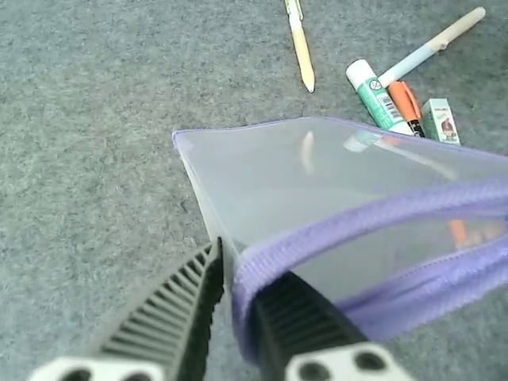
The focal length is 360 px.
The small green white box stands 0.6 in high.
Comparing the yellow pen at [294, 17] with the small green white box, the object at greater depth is the yellow pen.
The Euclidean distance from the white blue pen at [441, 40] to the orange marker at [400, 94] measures 3.0 in.
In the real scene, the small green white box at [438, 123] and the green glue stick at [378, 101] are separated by 2.0 in, point to point.
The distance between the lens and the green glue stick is 11.6 in.
